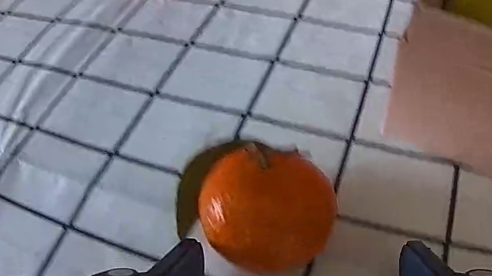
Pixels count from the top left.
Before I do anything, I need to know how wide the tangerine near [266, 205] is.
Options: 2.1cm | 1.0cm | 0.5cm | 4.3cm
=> 4.3cm
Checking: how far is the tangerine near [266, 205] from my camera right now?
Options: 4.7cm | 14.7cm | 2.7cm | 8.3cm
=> 14.7cm
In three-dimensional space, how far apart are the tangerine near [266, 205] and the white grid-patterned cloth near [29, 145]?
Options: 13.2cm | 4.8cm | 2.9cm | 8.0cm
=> 13.2cm
